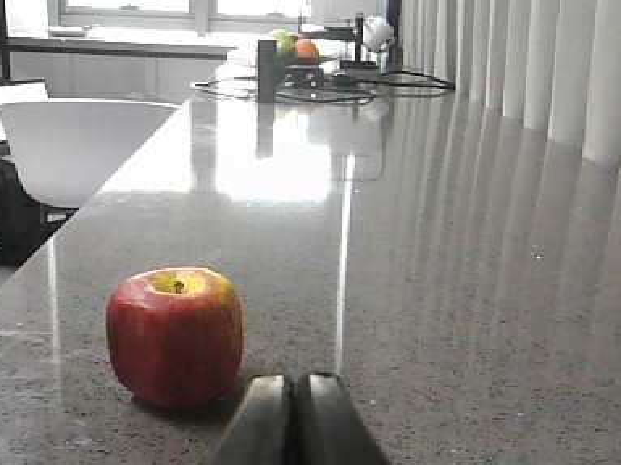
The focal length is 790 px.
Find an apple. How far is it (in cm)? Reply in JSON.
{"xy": [175, 331], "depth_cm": 39.9}
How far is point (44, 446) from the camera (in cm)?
38.3
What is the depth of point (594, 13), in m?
1.253
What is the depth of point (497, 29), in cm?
176.7
